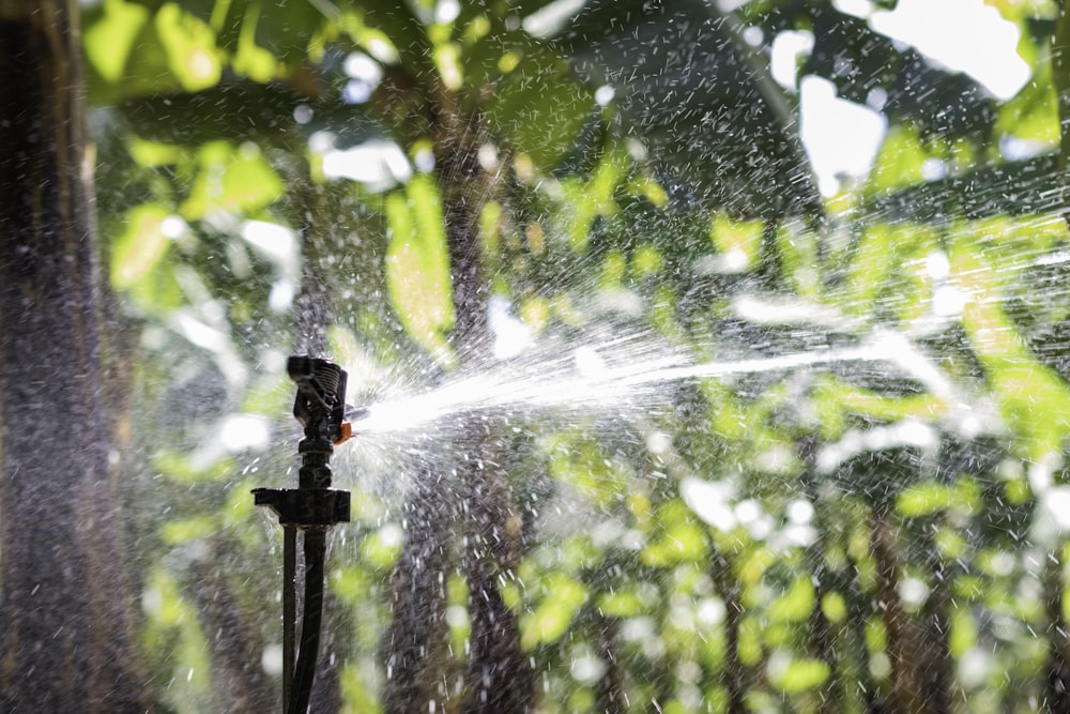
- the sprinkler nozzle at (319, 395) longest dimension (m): 0.04
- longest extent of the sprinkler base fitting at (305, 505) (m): 0.04
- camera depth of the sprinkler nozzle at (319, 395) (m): 0.47
